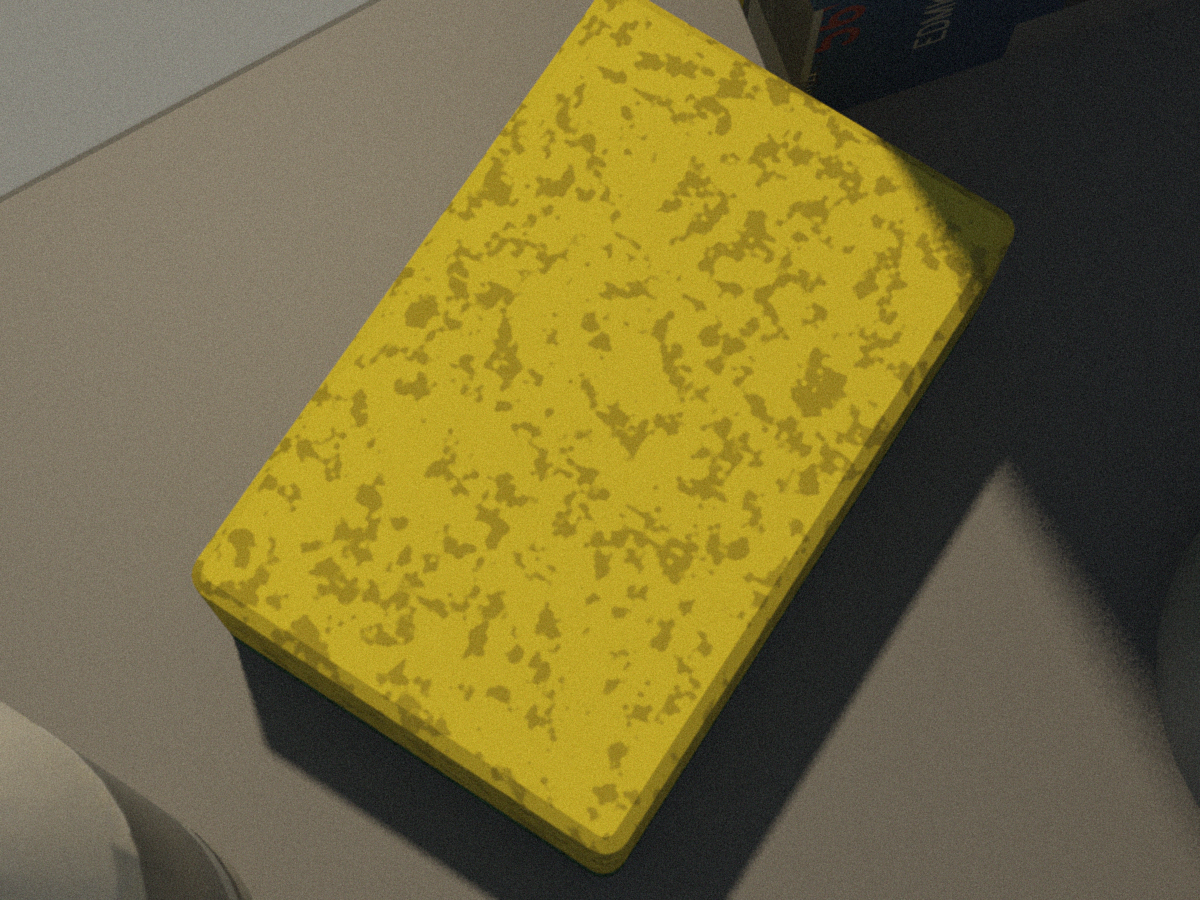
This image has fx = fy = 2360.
> which one closer to camera, the spot at pixel (235, 521) or the spot at pixel (256, 1)?
the spot at pixel (235, 521)
> Estimate how far from the lens the sponge near (604, 427) is. (in metres)
~0.332 m
> So how far is the spot at pixel (545, 646) from the sponge near (604, 427)? (in metres)
~0.032 m
> Report the point-to-point distance between the spot at pixel (235, 521) and the spot at pixel (373, 898). (in metres)
~0.065 m
> Tell me the distance between the spot at pixel (633, 366) and the spot at pixel (491, 257). (in metres)
~0.026 m
> Looking at this photo, what's the depth of the spot at pixel (373, 898)? (in metres)
~0.353 m
